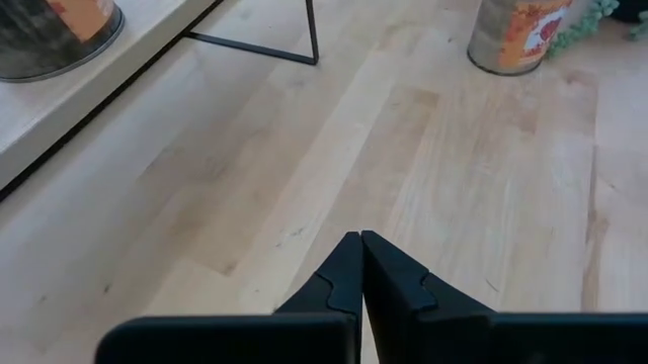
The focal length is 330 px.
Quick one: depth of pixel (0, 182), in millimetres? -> approximately 144 mm
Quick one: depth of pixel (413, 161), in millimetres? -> approximately 295 mm
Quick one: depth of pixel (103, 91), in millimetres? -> approximately 171 mm
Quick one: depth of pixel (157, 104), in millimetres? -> approximately 372 mm
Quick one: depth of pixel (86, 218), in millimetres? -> approximately 296 mm
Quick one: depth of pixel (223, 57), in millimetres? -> approximately 408 mm
